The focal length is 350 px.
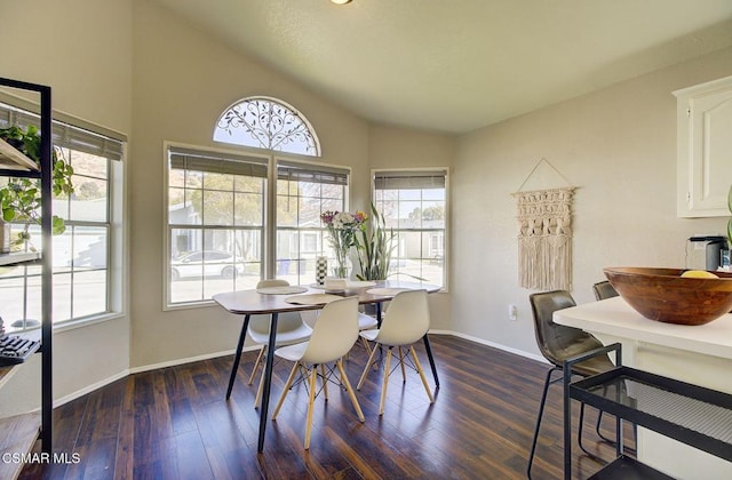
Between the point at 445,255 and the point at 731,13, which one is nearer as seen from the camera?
the point at 731,13

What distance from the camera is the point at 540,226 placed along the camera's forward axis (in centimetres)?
337

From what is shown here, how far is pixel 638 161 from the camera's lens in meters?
2.73

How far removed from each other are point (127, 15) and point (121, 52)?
0.34 meters

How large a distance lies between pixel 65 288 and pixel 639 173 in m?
4.51

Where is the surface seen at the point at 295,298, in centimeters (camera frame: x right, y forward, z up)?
(-48, 238, -40)

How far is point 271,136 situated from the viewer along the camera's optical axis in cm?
377

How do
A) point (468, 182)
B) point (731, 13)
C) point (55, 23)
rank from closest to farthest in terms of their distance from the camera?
point (731, 13) < point (55, 23) < point (468, 182)

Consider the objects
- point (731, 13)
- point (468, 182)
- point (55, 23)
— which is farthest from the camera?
point (468, 182)

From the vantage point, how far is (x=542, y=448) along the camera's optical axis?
6.48 ft

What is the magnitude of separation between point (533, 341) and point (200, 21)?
4.37 meters

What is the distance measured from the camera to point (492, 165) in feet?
12.7

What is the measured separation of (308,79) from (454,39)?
174cm

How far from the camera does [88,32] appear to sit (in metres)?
2.61

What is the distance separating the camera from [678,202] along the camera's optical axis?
241 centimetres

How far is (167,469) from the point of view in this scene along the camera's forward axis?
179 cm

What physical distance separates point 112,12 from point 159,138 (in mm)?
1000

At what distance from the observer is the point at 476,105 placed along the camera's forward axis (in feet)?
11.3

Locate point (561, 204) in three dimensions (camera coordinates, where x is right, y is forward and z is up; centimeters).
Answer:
(180, 321, 33)

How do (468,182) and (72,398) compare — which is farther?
(468,182)

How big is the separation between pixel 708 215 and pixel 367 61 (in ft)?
8.98

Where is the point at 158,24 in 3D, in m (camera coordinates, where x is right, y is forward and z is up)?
(-1.85, 3.10, 1.92)

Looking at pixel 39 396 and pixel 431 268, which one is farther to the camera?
pixel 431 268
